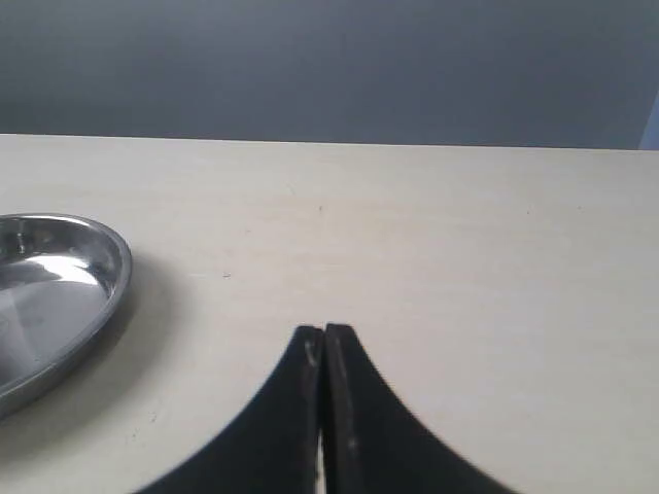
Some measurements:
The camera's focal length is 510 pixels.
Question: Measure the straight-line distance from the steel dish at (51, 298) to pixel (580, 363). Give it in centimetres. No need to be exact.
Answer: about 37 cm

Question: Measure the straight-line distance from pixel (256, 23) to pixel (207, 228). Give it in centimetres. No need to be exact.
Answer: about 48 cm

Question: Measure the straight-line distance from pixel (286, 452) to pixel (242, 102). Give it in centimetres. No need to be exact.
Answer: about 89 cm

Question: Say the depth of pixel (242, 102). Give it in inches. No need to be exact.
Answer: about 36 in

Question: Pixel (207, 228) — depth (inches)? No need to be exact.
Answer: about 18 in

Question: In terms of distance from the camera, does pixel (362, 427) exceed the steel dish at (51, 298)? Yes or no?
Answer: no

